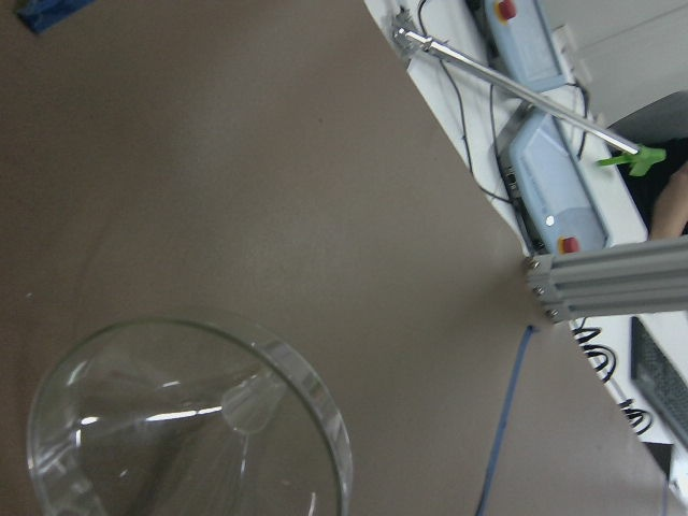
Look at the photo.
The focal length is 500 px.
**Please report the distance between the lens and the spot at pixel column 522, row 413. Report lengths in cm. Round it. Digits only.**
44

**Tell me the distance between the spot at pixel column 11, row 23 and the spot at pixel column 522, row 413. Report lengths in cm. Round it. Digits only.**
44

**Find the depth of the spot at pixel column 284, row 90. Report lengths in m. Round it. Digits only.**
0.31

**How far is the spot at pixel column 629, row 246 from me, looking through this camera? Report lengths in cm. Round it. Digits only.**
43

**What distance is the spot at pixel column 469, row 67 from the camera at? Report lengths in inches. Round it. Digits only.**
26

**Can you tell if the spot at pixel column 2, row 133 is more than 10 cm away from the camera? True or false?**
True.

